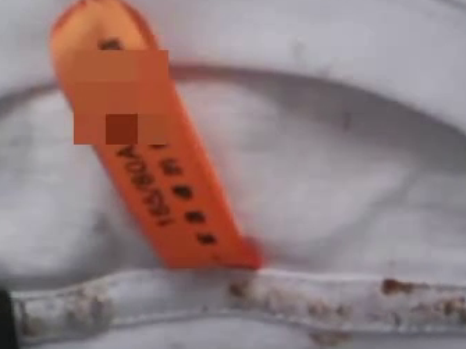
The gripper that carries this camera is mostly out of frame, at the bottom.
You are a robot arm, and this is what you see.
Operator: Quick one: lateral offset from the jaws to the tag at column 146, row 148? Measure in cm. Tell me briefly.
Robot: I'd say 2.0 cm to the left.
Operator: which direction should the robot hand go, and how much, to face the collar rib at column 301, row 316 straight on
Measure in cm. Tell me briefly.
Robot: Shift it 0.1 cm to the right and 0.9 cm up.
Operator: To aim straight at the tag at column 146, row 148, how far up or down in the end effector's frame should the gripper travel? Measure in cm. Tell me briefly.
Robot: You need 4.1 cm up.
